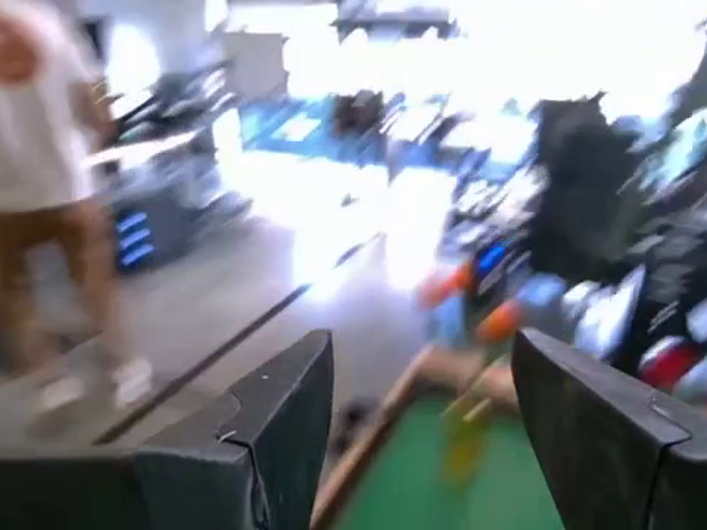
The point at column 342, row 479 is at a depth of 72 centimeters.
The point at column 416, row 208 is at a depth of 438 centimeters.
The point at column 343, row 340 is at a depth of 264 centimeters.
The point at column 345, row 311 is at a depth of 294 centimeters.
